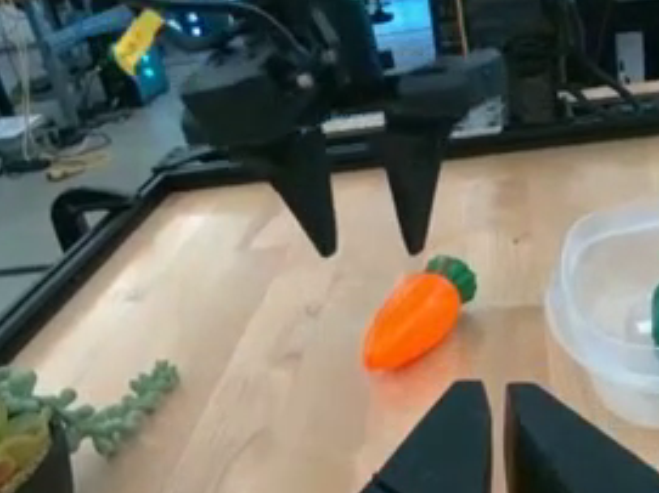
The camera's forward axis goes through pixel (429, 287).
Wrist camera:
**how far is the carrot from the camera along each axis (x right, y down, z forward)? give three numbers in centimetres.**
(-0.6, 1.4, 43.8)

